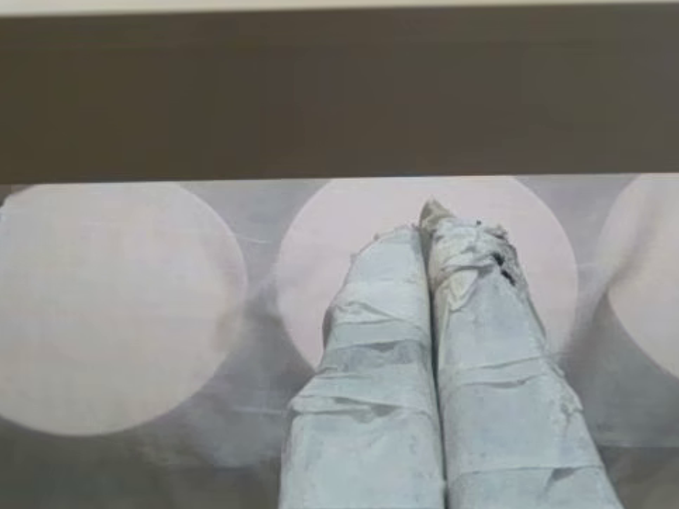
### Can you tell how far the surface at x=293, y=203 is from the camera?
I'd say 0.763 meters.

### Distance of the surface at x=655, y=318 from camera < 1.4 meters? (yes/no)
yes

